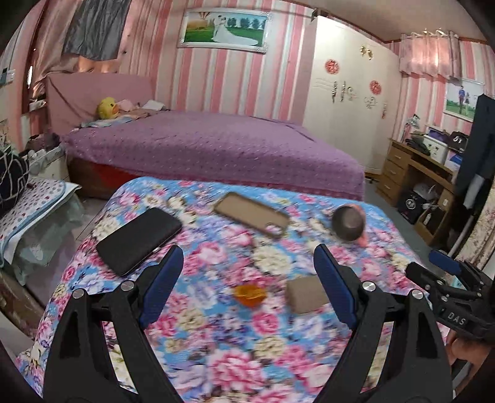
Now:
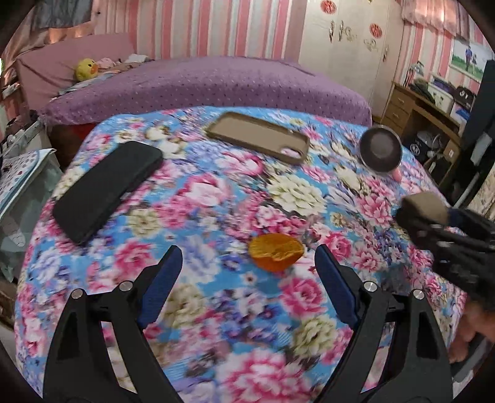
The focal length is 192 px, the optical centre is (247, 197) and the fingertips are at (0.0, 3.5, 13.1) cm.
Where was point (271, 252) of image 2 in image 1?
[247, 294]
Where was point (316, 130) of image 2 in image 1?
[298, 208]
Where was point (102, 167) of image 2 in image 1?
[136, 224]
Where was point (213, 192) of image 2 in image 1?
[216, 255]
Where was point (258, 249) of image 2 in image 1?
[240, 292]
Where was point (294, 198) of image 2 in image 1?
[270, 263]
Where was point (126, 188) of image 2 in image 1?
[157, 244]
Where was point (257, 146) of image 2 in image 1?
[249, 223]
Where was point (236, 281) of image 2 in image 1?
[225, 310]
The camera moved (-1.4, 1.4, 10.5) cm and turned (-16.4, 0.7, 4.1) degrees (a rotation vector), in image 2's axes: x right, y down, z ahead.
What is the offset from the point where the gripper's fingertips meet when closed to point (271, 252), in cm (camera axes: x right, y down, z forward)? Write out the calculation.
Same point in image 1: (247, 294)
Lens distortion: small
Without the rotation = (247, 294) rotated by (16.4, -0.7, -4.1) degrees = (249, 232)
Shift in x = 249 − 271 = -22 px
Pixels from centre = 249 − 247 = 2 px
Depth = (focal length × move right − pixels from centre × move ahead) / shift = (192 × (-1.4) − 2 × 10.5) / (-22) = (-268.8 − 21) / (-22) = -289.8 / (-22) = 13.2 cm
Right of the camera = (x − centre x) × depth / focal length = (271 − 247) × 13.2 / 192 = 1.6 cm
Down from the camera = (y − centre y) × depth / focal length = (252 − 197) × 13.2 / 192 = 3.8 cm
Offset = (right, down, depth) − fingertips = (1.6, 3.8, 13.2) − (0.0, 3.5, 13.1) = (1.6, 0.3, 0.1) cm
Is that point where the fingertips would close? yes
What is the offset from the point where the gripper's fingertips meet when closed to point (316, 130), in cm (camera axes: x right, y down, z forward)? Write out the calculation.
Same point in image 1: (298, 208)
Lens distortion: too large to triangulate
Depth by eye ≈ 30.6 cm
Right of the camera ≈ 12.2 cm
Down from the camera ≈ -11.7 cm
Offset = (right, down, depth) − fingertips = (12.2, -11.7, 30.6) − (0.0, 3.5, 13.1) = (12.2, -15.2, 17.5) cm
Is that point where the fingertips would close? no
